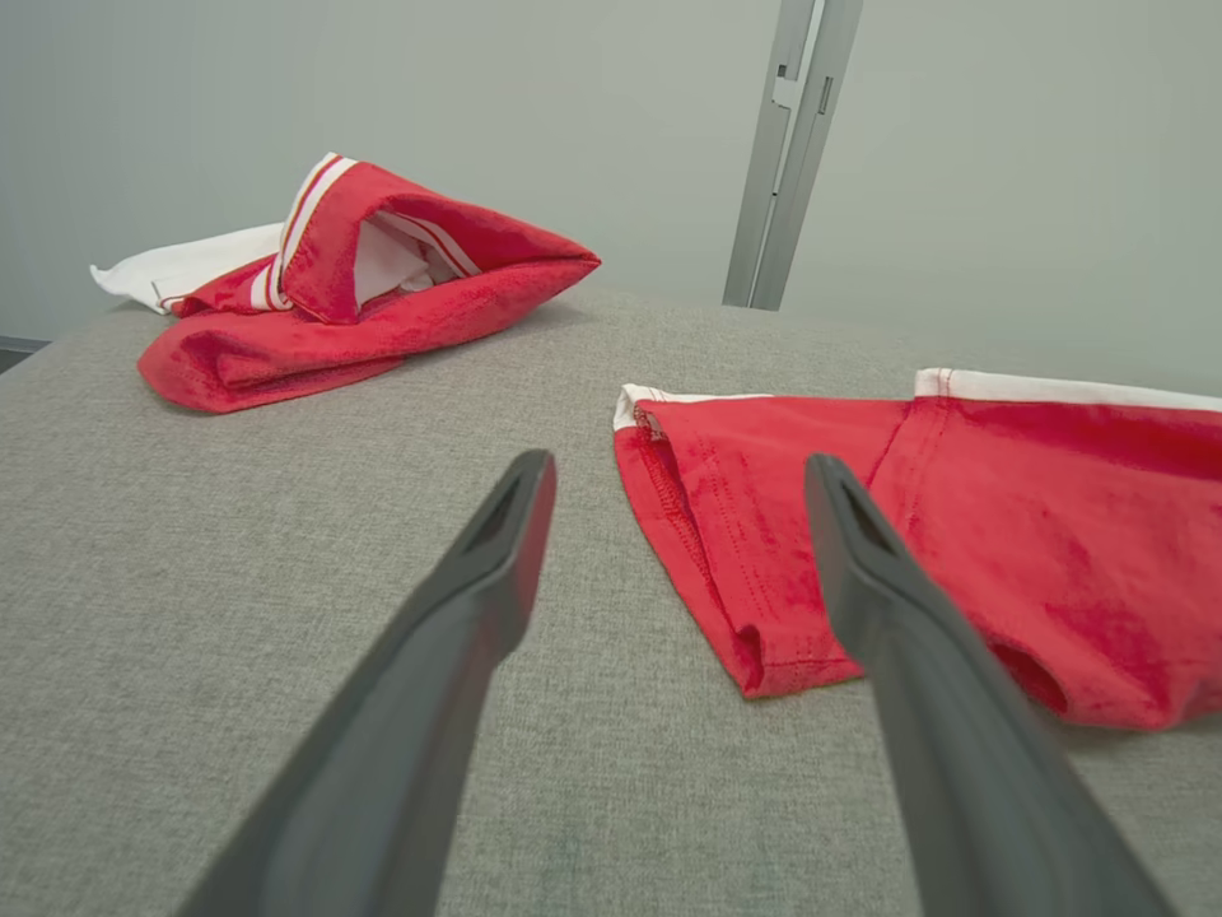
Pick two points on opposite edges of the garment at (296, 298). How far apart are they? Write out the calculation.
Actual size ≈ 17.5 cm
Opposite edges: (141, 373), (484, 208)
Size in pixels = √((484 − 141)² + (373 − 208)²) = 381 px
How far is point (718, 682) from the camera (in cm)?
19.3
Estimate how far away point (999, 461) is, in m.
0.265
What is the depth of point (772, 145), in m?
0.669
